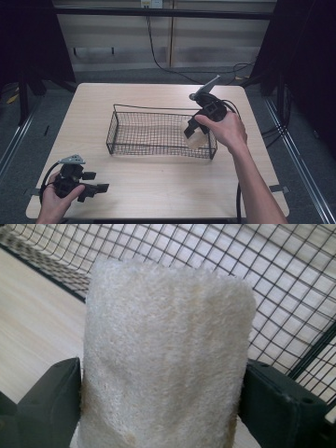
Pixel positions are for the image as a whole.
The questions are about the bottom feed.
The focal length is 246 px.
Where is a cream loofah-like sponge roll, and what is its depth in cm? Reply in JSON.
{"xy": [162, 371], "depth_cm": 7.1}
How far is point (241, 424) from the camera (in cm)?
23.9
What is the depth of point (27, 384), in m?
0.330
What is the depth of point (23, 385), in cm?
33.3
